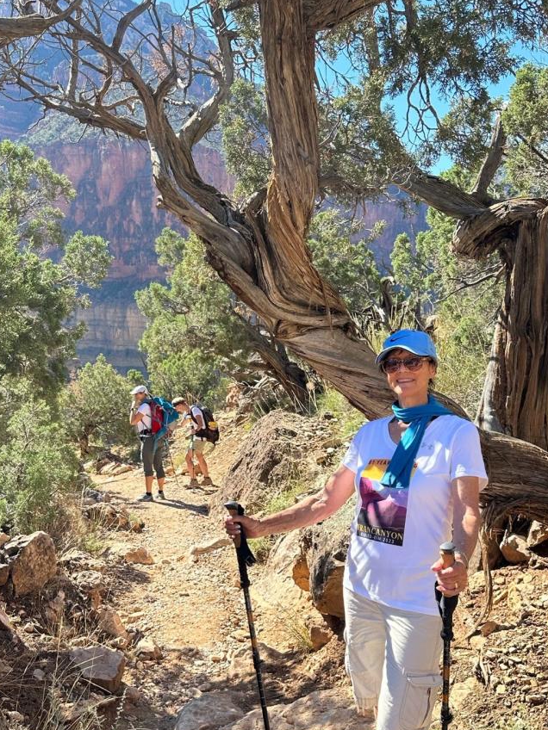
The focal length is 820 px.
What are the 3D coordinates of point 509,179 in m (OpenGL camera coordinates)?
(2.50, 1.97, -8.85)

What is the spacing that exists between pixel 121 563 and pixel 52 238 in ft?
40.4

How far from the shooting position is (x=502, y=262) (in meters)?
5.93

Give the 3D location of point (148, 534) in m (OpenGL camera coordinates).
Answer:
(-1.50, -2.02, -9.67)

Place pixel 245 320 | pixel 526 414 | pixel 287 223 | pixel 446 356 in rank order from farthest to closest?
pixel 245 320
pixel 446 356
pixel 526 414
pixel 287 223

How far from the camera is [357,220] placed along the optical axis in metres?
8.85

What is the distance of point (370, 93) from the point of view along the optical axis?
674 centimetres

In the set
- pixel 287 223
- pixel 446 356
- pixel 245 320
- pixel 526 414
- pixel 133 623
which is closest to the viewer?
pixel 287 223

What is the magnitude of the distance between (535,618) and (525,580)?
409 millimetres

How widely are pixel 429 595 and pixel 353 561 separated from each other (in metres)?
0.36

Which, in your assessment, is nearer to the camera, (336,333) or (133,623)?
(336,333)

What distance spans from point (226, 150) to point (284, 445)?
342 cm

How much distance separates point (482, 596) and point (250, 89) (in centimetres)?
645

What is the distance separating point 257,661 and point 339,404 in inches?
249

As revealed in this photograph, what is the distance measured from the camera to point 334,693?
4.87 metres

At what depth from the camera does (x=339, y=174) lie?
6859 millimetres

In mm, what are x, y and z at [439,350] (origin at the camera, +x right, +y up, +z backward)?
(2030, 171, -10159)

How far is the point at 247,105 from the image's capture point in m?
9.37

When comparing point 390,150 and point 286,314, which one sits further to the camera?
point 390,150

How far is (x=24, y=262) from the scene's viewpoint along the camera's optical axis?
12.4m

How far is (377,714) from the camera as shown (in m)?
2.98

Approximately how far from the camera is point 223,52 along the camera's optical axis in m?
5.26

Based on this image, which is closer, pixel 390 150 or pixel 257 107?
pixel 390 150
